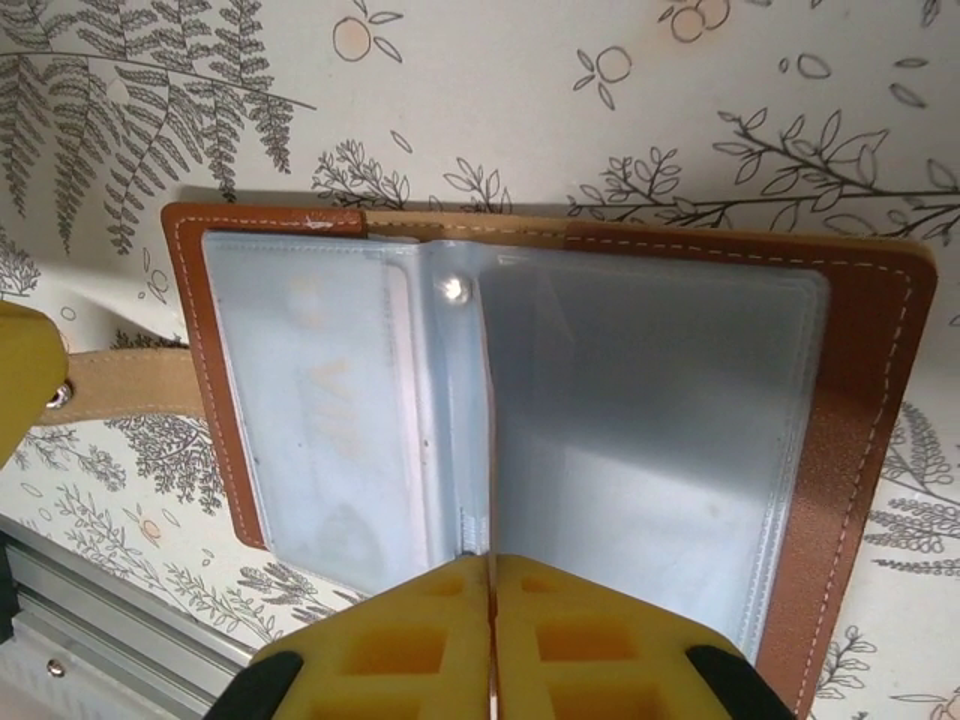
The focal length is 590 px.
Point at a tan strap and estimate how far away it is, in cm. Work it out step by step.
Position in the image: (128, 383)
Edge pixels: (116, 349), (120, 417)
Size in the image = sqrt((120 - 116)**2 + (417 - 349)**2) = 68 px
True size ~ 1.9 cm
Depth = focal length * true size / size in the image = 590 * 1.9 / 68 = 16.5 cm
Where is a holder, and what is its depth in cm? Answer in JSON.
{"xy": [885, 390], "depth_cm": 9.8}
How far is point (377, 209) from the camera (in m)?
0.127
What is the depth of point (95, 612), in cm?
25.1
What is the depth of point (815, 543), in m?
0.112
